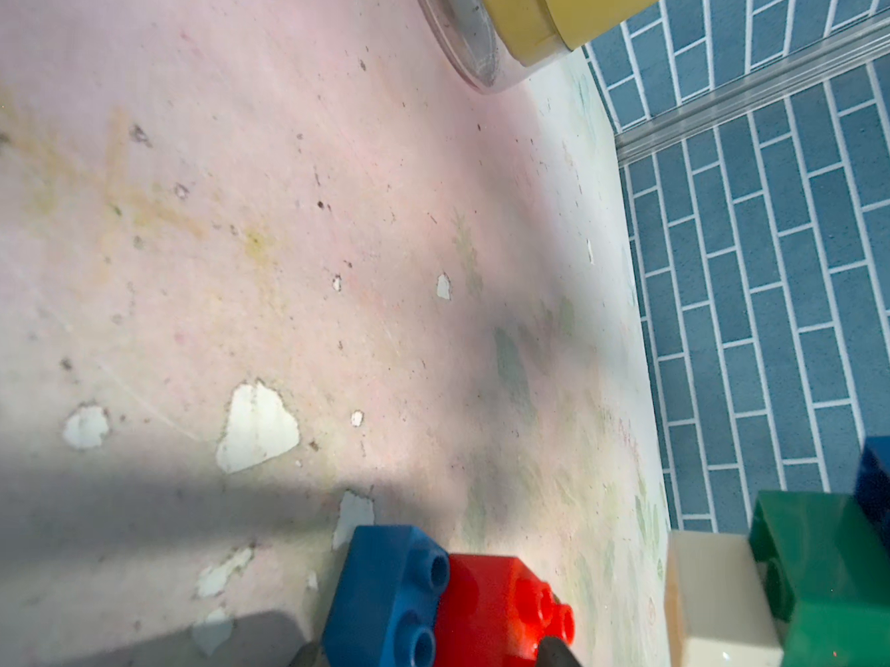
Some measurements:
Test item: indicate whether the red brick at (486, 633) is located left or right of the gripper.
Aligning the TCP with the red brick at (486, 633) requires a shift to the right.

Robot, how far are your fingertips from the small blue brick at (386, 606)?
The distance separating the small blue brick at (386, 606) from the fingertips is 0.5 inches.

